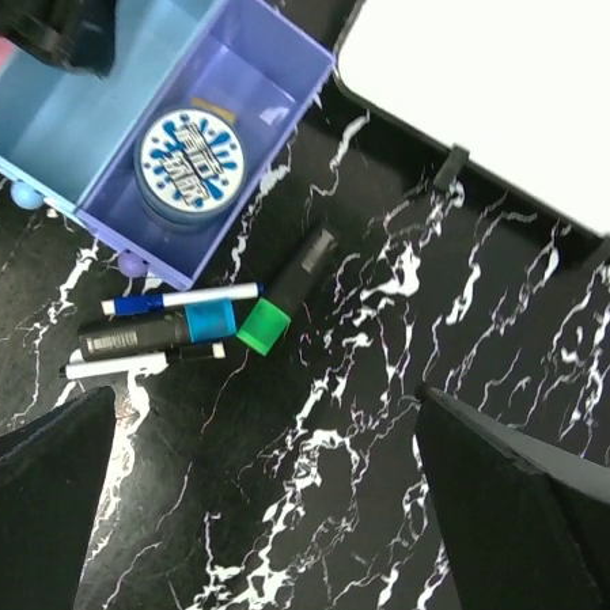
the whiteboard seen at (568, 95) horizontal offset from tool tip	207 mm to the right.
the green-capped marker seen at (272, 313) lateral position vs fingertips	6 mm to the right.
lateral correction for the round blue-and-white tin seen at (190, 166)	41 mm to the left.
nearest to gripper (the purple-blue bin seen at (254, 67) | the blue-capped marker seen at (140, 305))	The blue-capped marker.
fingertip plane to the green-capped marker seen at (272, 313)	171 mm.
